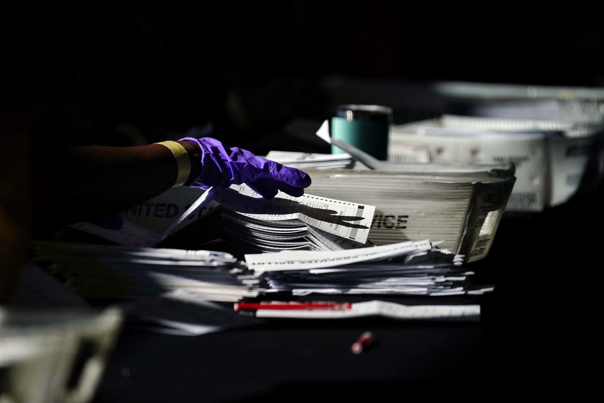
The gold bracelet closer than 28 in to the lens?
[A] No
[B] Yes
[A]
For this image, determine the depth of the stack of paper at 366,270.
[A] 37 in
[B] 22 in
[A]
What's the camera's distance to the teal tumbler cup?
[A] 57 in
[B] 103 in
[A]
between the printed ballot paper at 271,222 and point 0,90 which is further from camera
[A] the printed ballot paper at 271,222
[B] point 0,90
[A]
Say the depth of point 30,290.
[A] 66 in
[B] 33 in
[B]
